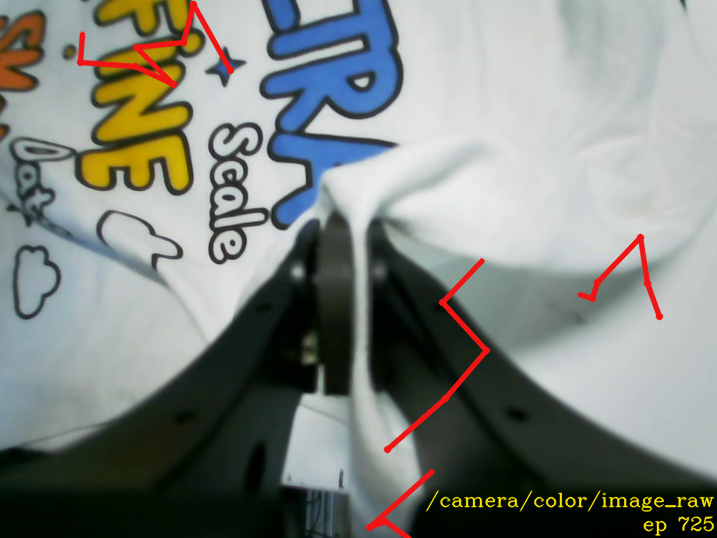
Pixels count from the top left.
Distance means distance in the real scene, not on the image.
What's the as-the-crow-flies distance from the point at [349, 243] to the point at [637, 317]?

roughly 14.6cm

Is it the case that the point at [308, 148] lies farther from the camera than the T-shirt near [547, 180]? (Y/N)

Y

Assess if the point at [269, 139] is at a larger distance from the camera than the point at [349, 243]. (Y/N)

Y

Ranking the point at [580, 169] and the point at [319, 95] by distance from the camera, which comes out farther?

the point at [319, 95]

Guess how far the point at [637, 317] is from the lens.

roughly 17.7cm

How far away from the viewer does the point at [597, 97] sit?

roughly 19.8cm

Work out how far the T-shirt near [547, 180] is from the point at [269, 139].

roughly 14.7cm

